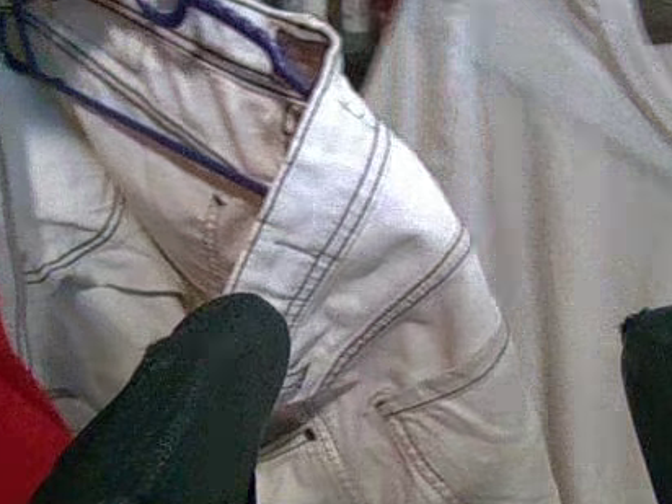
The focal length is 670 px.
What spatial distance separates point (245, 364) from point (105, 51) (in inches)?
11.76

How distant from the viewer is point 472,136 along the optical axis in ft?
1.164

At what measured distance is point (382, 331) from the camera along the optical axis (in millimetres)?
290

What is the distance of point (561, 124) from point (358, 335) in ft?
0.511

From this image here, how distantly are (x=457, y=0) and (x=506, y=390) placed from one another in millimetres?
196

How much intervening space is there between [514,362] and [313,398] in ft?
0.317

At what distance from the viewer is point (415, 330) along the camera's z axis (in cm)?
28.8

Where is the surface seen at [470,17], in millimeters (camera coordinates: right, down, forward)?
(68, -119, 337)

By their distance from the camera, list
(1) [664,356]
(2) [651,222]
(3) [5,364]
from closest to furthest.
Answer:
1. (1) [664,356]
2. (3) [5,364]
3. (2) [651,222]

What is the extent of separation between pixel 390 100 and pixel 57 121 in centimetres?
18.8

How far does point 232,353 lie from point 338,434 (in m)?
0.259

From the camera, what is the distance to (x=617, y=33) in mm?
302

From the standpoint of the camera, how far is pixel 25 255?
396mm

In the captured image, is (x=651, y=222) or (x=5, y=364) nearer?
(x=5, y=364)

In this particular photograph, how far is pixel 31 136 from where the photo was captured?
1.271 feet

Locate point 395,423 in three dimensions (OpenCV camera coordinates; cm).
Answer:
(2.9, 8.3, 31.6)

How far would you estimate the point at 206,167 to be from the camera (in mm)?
330

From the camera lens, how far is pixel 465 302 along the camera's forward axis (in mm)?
274

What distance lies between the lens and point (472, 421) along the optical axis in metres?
0.303

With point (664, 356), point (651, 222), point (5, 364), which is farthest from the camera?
point (651, 222)

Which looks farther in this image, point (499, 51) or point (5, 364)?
point (499, 51)

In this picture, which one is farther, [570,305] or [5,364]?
[570,305]

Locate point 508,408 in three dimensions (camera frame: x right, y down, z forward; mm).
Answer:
(81, 74, 304)
